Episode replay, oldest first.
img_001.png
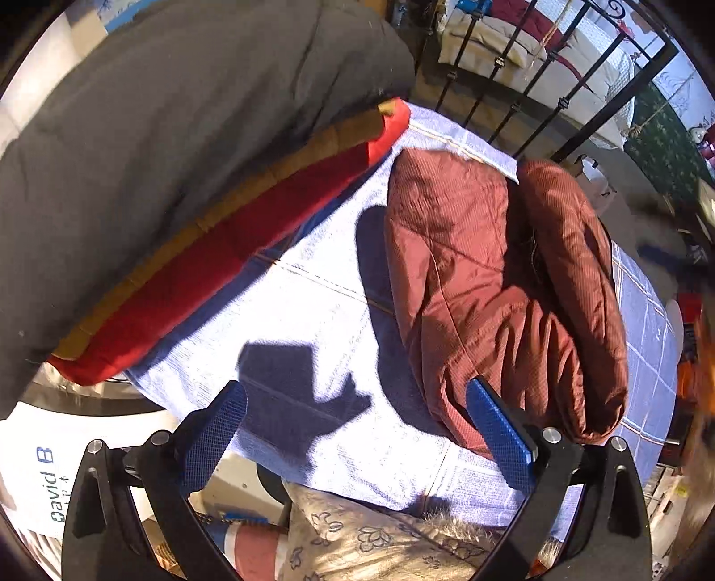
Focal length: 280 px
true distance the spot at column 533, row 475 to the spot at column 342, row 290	12.1 inches
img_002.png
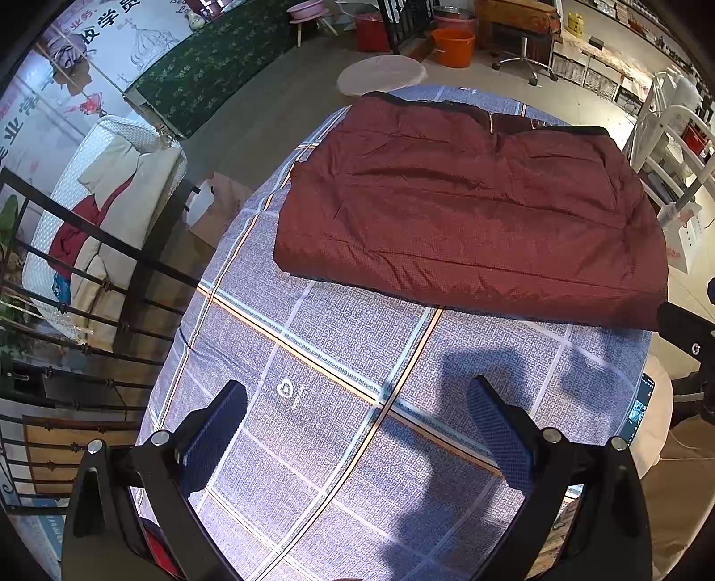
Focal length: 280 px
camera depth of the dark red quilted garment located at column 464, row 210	10.1 inches
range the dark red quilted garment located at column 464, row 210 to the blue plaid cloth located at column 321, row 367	9.5 inches
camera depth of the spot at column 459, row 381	10.7 inches
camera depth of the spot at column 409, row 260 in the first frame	10.3 inches
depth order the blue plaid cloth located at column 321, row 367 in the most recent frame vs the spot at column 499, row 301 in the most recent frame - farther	the blue plaid cloth located at column 321, row 367 in the most recent frame
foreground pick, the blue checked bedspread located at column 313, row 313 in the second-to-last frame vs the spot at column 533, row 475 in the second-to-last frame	the spot at column 533, row 475 in the second-to-last frame
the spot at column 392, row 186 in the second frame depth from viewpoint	11.4 inches
